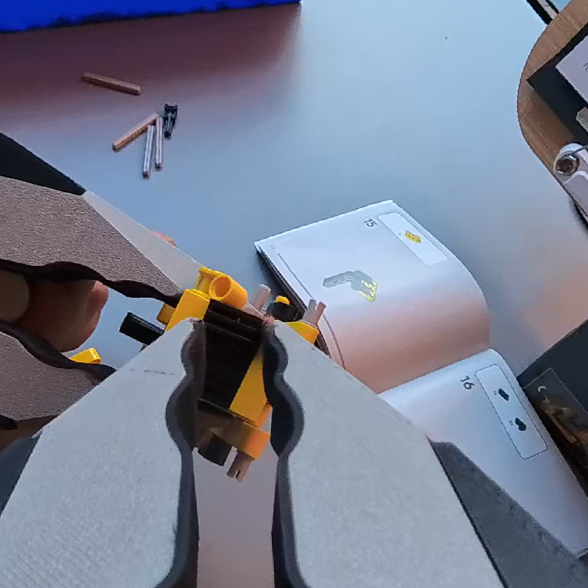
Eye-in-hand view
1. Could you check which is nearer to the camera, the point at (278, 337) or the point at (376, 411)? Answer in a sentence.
The point at (376, 411) is closest.
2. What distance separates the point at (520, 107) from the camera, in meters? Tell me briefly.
Around 0.385 metres.
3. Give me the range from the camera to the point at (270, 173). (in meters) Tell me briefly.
Looks like 0.408 metres.
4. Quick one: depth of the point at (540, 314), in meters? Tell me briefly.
Somewhere near 0.385 metres.
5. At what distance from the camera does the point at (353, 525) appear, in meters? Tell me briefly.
Roughly 0.077 metres from the viewpoint.
